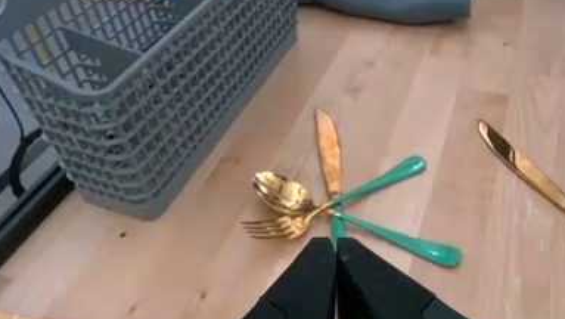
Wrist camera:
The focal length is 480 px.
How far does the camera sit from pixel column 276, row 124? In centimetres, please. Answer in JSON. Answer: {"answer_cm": 47.5}
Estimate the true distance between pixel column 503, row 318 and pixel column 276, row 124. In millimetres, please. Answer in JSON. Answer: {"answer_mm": 265}
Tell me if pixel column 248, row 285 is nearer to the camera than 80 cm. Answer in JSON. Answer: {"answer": true}
